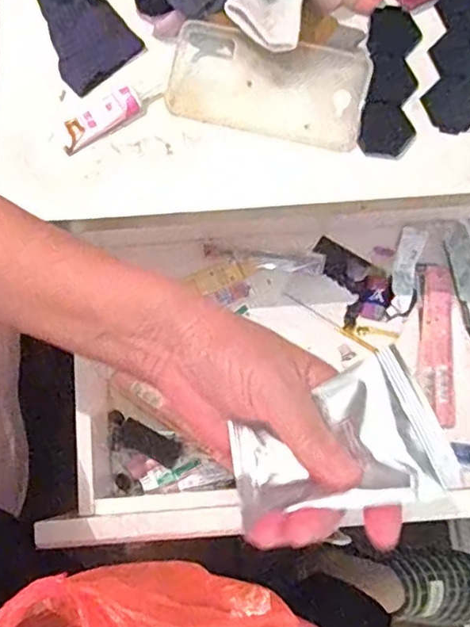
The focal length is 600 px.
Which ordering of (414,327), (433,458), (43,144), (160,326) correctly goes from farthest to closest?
(414,327), (43,144), (160,326), (433,458)

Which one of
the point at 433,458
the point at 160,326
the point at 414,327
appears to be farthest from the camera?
the point at 414,327

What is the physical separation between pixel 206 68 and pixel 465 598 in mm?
736

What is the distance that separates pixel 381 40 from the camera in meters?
0.560

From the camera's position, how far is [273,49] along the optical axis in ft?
1.656

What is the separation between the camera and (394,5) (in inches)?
22.43

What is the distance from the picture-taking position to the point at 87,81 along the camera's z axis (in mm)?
528

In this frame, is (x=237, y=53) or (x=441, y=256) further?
(x=441, y=256)

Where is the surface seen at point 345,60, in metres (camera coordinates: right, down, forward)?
(0.092, -0.215, 0.527)

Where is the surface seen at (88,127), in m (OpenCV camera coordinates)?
(-0.127, -0.161, 0.510)

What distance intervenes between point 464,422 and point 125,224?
0.409 m

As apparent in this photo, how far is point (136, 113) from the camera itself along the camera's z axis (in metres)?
0.522

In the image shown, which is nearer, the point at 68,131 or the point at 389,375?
the point at 389,375

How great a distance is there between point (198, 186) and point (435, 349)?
0.325 m

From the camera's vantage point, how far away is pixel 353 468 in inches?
10.78

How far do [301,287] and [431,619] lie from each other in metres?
0.498

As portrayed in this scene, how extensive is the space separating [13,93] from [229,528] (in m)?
0.414

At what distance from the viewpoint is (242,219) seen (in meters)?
0.527

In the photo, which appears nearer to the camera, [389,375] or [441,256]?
[389,375]

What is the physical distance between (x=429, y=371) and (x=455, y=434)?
0.070m

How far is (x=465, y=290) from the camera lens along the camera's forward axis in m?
0.688

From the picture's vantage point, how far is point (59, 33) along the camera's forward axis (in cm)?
53.1

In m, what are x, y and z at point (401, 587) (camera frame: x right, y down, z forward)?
(0.213, 0.355, 0.784)
